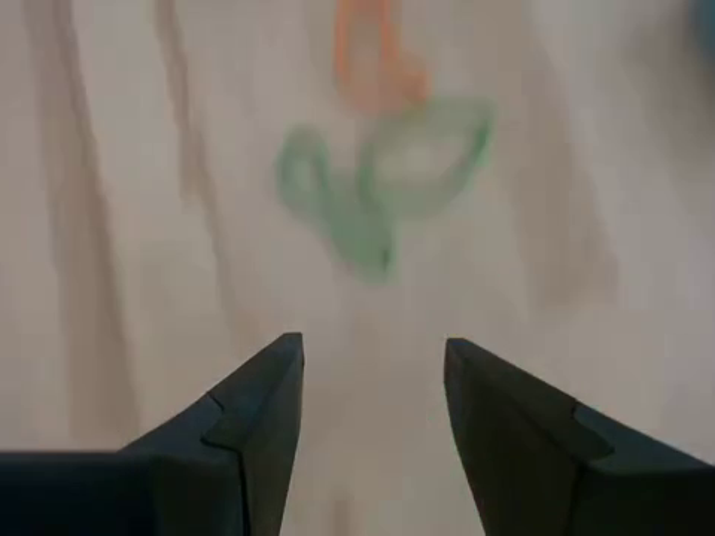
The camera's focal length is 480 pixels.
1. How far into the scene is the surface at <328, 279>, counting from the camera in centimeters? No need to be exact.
22
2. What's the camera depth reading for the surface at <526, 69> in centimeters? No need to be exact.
26
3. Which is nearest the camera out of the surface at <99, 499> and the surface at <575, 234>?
surface at <99, 499>
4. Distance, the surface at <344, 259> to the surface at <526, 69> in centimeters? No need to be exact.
15
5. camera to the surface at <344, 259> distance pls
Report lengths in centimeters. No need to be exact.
22
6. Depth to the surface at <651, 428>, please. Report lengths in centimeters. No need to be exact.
23
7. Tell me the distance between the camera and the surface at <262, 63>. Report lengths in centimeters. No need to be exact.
24
